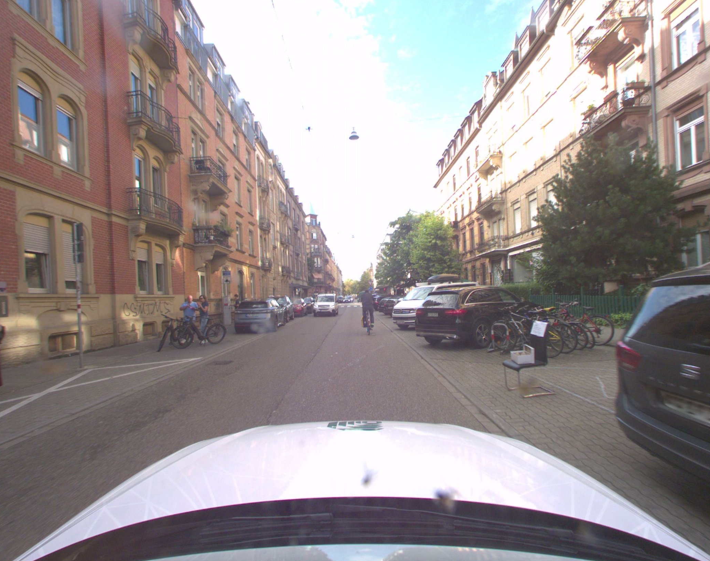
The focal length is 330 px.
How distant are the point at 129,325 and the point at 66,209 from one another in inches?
159

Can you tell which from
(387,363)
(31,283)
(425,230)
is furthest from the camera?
(425,230)

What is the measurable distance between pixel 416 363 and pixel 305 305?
839 inches

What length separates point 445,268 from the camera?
31986 millimetres

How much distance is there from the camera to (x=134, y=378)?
633 centimetres

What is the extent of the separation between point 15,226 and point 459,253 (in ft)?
113

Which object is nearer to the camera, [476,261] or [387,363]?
[387,363]

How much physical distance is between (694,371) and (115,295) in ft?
44.3

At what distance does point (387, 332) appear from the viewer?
45.6 feet

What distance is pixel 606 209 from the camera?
11.0 meters

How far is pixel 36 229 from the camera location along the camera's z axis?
8.72m

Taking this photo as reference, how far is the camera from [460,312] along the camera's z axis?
8.49 m

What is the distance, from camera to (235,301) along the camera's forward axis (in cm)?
2242

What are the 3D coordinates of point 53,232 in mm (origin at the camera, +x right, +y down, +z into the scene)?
(-8234, -1292, 9059)

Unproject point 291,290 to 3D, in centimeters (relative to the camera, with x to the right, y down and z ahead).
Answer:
(-794, 126, 4157)

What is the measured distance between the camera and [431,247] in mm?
32404

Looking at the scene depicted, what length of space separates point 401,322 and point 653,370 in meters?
12.1

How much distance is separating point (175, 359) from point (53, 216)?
528 centimetres

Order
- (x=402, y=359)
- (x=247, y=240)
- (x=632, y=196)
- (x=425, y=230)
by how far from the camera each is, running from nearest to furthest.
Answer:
(x=402, y=359) → (x=632, y=196) → (x=247, y=240) → (x=425, y=230)

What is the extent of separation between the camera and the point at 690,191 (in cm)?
1175

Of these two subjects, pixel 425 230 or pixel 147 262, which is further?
pixel 425 230

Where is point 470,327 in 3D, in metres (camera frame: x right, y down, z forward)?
(2.99, 1.21, 8.57)

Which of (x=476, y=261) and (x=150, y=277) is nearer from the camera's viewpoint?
(x=150, y=277)
